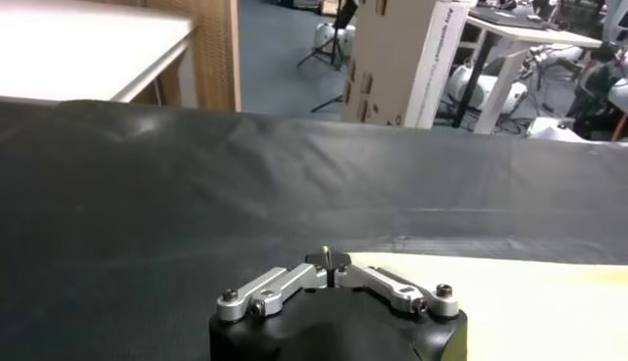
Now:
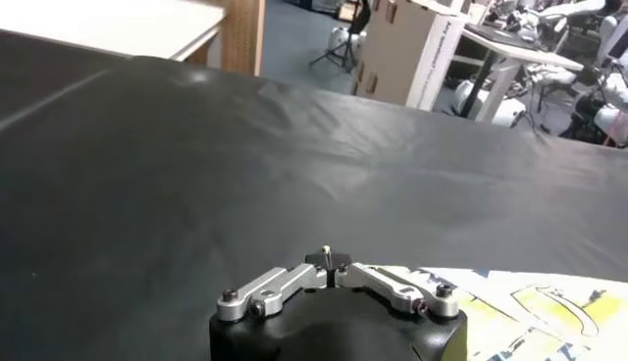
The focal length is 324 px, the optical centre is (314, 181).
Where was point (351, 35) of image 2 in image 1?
[337, 30]
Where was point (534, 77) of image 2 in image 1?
[537, 57]
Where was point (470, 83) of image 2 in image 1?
[466, 69]
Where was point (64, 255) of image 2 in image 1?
out of view
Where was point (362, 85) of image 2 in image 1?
[356, 86]
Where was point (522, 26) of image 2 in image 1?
[518, 4]
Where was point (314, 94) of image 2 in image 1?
[306, 129]
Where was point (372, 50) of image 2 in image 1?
[363, 47]
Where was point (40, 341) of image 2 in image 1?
out of view
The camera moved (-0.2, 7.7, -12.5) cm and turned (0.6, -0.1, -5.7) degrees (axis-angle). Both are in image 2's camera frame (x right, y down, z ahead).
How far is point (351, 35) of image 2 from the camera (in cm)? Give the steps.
In image 1: (337, 30)
Lens distortion: small
With the camera's turn undone = (337, 30) rotated by (-0.6, 0.1, 5.7) degrees = (352, 37)
Disparity in y = 37 - 35 = 2 px, too small to triangulate
Estimated depth ≈ 332.3 cm
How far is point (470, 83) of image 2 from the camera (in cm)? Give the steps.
In image 1: (466, 69)
Lens distortion: small
With the camera's turn undone = (466, 69) rotated by (-0.6, 0.1, 5.7) degrees = (476, 88)
Disparity in x = 476 - 470 = 6 px, too small to triangulate
Estimated depth ≈ 281.1 cm
